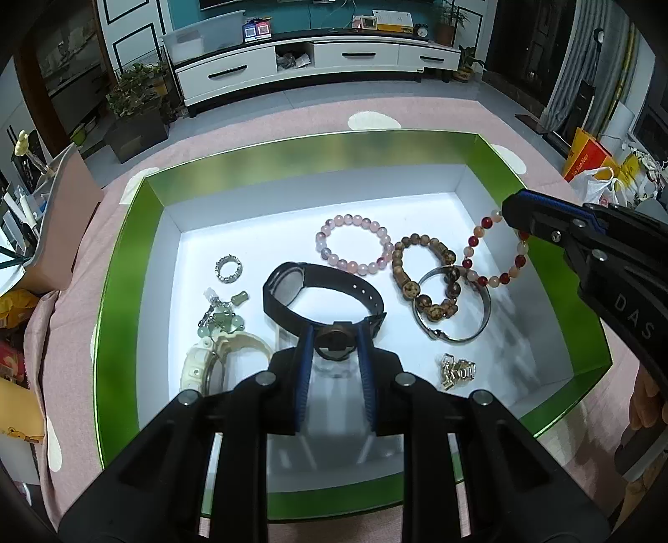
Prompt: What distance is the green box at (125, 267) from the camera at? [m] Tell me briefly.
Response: Approximately 0.121 metres.

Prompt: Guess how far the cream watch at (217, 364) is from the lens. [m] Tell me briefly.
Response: Approximately 0.128 metres.

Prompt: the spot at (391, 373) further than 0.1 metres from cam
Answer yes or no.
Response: no

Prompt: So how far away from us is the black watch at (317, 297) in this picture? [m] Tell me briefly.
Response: I'd estimate 0.176 metres.

